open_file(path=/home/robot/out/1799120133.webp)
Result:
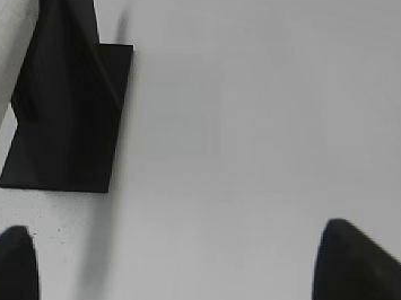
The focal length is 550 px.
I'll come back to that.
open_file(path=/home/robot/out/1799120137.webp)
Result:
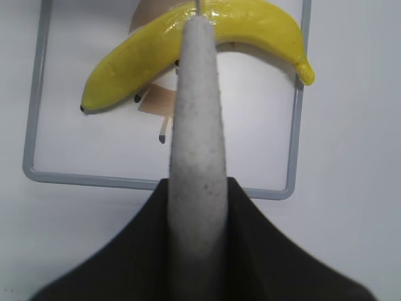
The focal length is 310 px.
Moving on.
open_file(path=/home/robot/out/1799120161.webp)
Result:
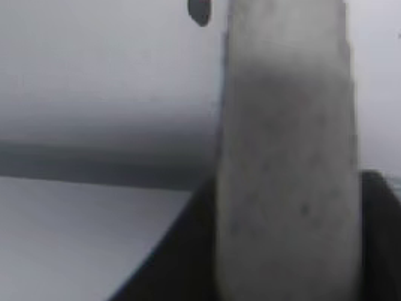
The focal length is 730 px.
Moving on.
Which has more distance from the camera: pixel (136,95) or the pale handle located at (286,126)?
Pixel (136,95).
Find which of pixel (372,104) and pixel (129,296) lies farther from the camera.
Pixel (372,104).
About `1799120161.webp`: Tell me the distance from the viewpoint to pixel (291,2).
94 millimetres.
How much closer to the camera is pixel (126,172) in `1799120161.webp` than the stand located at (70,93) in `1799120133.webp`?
209 millimetres.
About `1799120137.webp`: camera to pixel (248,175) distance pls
273 millimetres.
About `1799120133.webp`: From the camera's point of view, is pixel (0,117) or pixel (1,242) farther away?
Pixel (0,117).
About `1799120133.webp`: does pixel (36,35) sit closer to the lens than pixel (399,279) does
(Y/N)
N.
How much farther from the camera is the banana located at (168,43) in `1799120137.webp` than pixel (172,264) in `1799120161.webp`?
135 millimetres.
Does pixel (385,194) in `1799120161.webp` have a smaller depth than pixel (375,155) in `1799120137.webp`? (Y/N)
Y.
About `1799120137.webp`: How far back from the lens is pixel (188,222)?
87 millimetres.
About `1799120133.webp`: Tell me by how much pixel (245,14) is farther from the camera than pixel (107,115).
91 millimetres.
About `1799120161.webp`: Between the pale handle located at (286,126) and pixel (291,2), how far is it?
17 millimetres.
